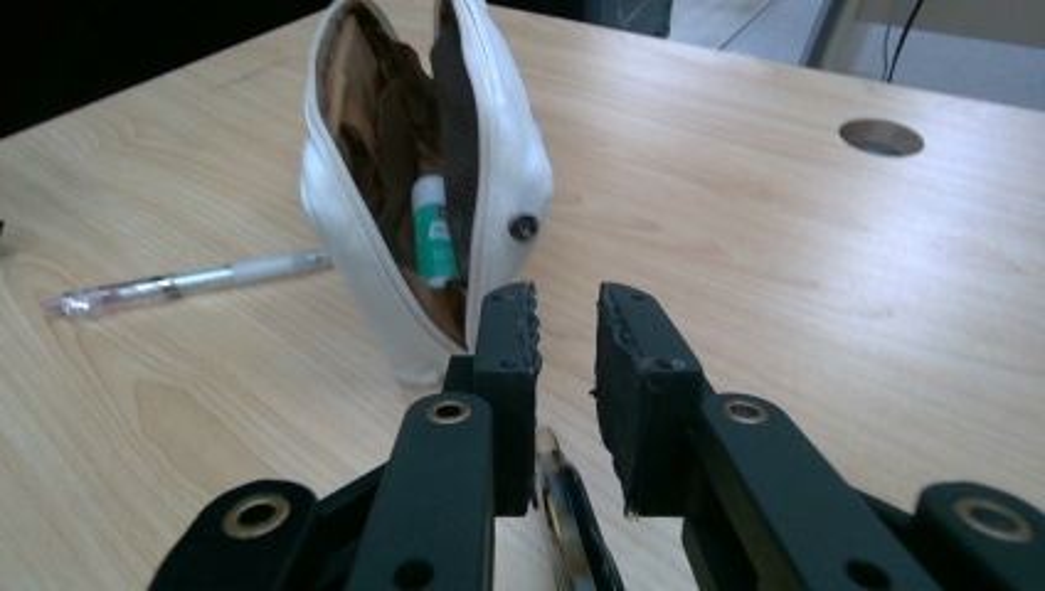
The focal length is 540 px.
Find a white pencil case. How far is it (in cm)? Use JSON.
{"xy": [363, 124], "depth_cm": 22.2}
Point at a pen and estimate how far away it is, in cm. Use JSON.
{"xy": [89, 301], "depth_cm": 27.0}
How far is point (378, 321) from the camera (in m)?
0.199
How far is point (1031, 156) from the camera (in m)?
0.327
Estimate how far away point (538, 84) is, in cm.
42.9
